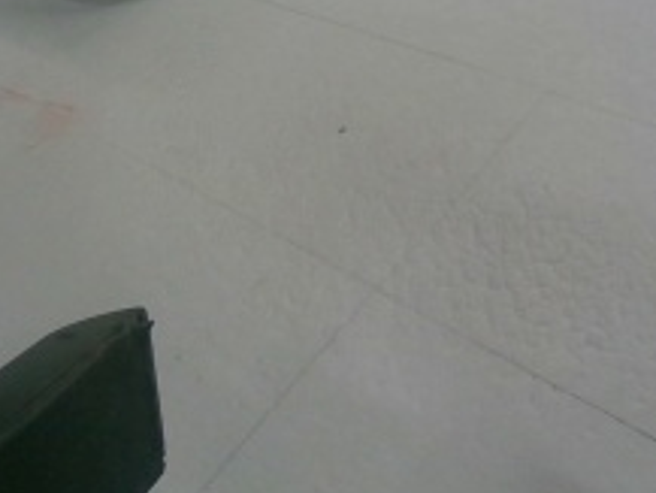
[request] Between the spot at [134, 58] and the spot at [479, 446], which is further from where the shot was taken?
[reply] The spot at [134, 58]
[request] I'd like the distance from the camera to the spot at [86, 164]. Roughly is fine.
[reply] 0.24 m
[request] how far between the spot at [134, 58] and the spot at [279, 164]
Roughly is fine.
[reply] 0.10 m
[request] camera to the spot at [279, 164] distance pls
Roughly is fine.
[reply] 0.22 m
[request] Okay, the spot at [361, 55] versus the spot at [391, 152]: which one's closer to the camera?
[reply] The spot at [391, 152]
[request] How far away does the spot at [584, 331] sit from the point where this was shot? Roughly is fine.
[reply] 0.16 m
[request] What's the 3D distance the spot at [361, 55] to the spot at [584, 331]? Roughly is fine.
[reply] 0.14 m
